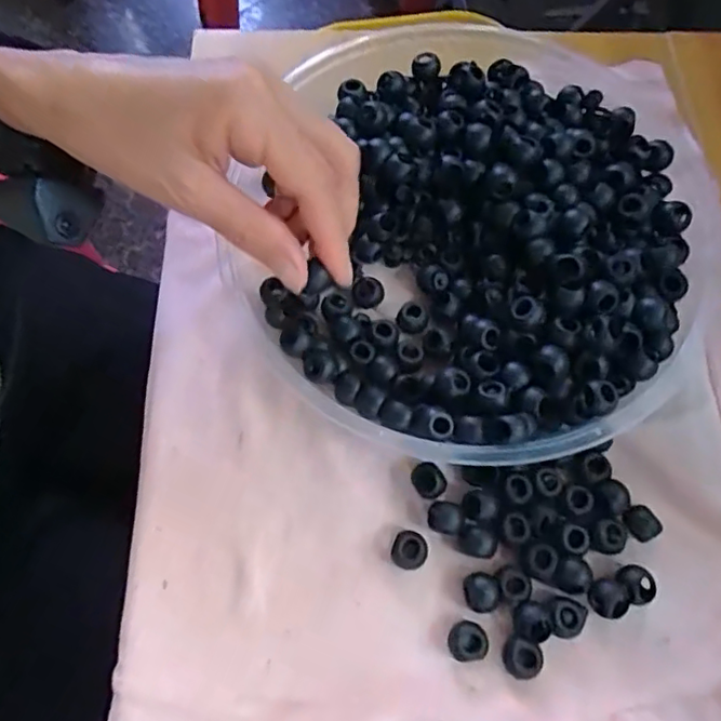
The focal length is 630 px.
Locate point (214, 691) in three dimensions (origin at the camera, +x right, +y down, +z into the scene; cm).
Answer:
(-5.8, 13.1, 25.5)

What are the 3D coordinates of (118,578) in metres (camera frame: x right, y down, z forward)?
(-0.154, 0.139, 0.403)

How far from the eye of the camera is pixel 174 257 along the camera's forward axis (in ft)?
1.073

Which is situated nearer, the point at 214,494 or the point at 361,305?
the point at 214,494

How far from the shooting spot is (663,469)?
0.293 m

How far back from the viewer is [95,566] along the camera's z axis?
40.1 cm

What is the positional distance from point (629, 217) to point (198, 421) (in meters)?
0.227

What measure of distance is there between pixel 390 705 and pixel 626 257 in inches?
8.51

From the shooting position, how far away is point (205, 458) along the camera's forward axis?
11.26 inches

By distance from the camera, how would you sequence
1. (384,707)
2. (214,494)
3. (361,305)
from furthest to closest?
(361,305) → (214,494) → (384,707)

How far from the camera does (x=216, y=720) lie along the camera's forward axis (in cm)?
25.1

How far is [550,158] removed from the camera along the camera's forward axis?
0.308 meters

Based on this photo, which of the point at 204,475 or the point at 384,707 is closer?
the point at 384,707

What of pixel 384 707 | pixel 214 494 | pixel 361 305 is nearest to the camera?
pixel 384 707

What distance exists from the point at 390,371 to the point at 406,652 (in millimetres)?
117

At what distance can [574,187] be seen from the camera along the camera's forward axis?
0.305 metres

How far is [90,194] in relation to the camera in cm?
28.9

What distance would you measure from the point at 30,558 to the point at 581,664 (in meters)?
0.320

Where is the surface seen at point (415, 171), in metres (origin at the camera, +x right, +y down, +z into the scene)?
(0.027, -0.094, 0.311)

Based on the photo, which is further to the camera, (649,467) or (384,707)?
(649,467)

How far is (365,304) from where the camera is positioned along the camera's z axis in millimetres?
310

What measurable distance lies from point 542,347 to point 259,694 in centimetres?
18.4

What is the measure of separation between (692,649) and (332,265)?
0.216 metres
